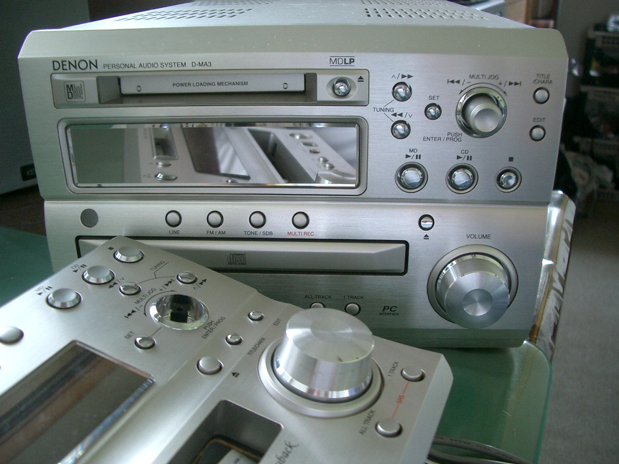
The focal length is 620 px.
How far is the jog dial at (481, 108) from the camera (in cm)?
23.4
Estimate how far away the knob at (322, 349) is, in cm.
18.9
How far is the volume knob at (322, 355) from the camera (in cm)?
18.9
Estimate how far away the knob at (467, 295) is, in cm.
25.4
